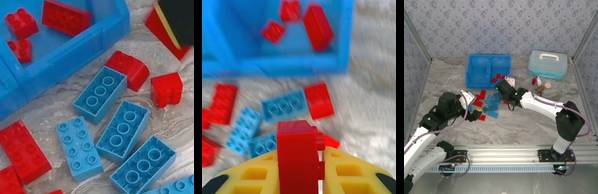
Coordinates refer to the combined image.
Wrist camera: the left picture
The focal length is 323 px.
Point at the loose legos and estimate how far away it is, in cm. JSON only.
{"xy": [125, 147], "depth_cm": 33.1}
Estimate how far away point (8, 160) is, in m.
0.35
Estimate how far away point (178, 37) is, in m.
0.23
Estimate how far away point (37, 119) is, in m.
0.37
